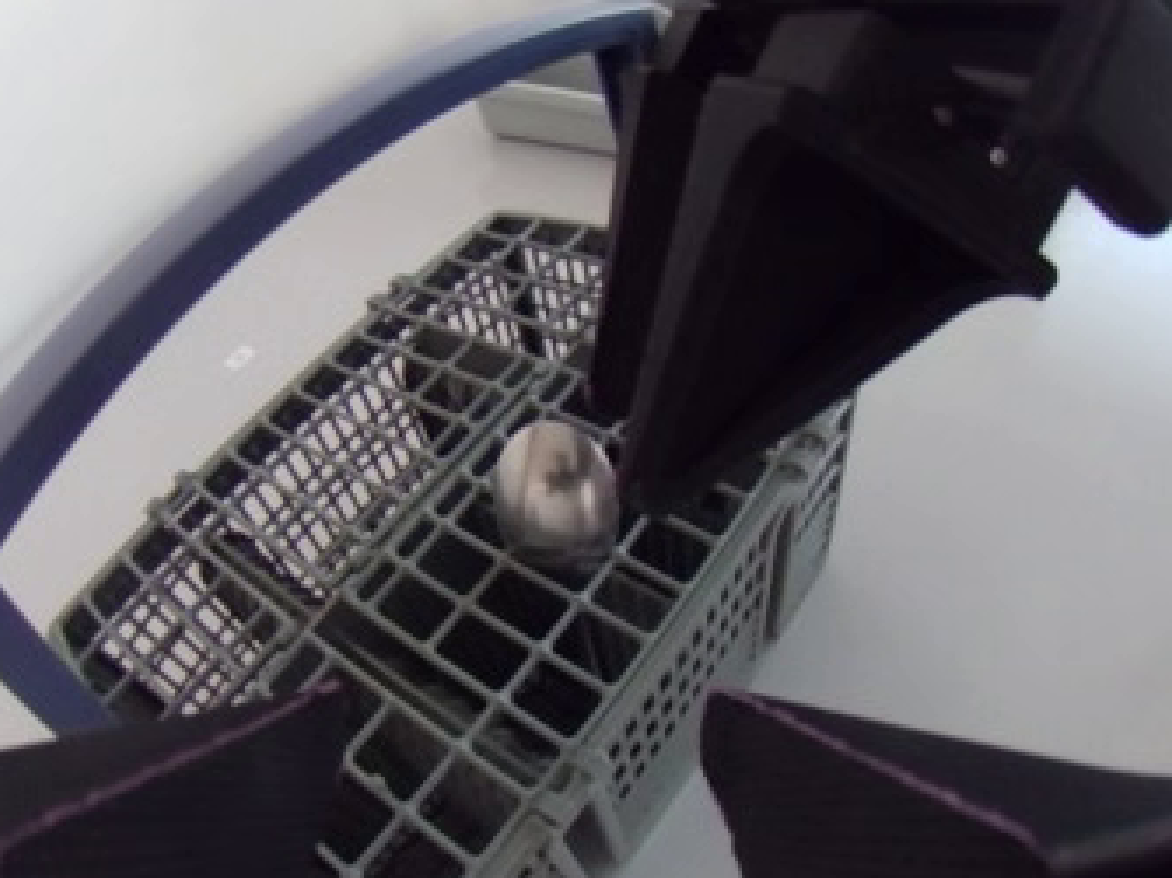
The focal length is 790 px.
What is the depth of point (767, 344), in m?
0.118
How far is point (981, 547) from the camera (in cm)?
28.7
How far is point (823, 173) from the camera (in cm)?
10.0
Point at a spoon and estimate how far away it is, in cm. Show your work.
Position in the image: (558, 480)
Edge pixels: (552, 421), (552, 564)
Span in the image = 564 − 421 = 143 px
Physical span ≈ 3.2 cm
Depth = focal length × physical span ÷ span in the image = 790 × 3.2 ÷ 143 = 17.7 cm
